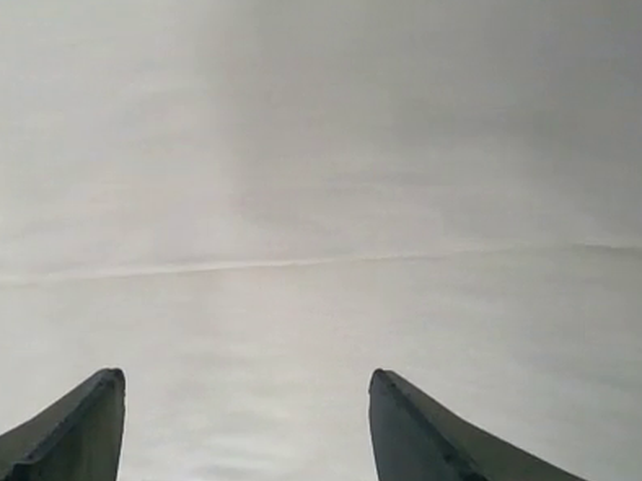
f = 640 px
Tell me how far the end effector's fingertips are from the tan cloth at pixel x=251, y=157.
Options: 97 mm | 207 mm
97 mm
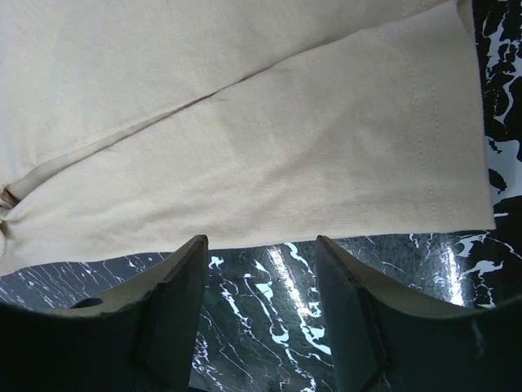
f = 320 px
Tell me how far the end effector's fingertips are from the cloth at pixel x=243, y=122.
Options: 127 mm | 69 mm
69 mm
